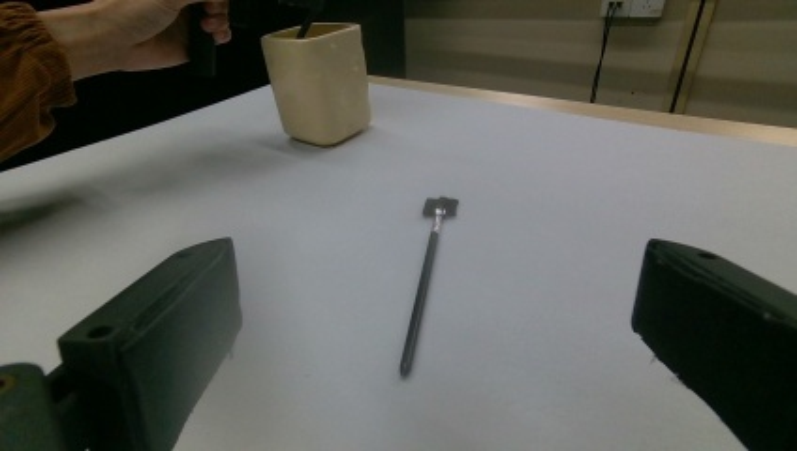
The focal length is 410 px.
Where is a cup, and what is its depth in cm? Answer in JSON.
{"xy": [316, 61], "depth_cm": 38.6}
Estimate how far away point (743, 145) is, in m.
0.352
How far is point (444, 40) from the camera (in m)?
1.670
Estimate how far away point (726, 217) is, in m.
0.273
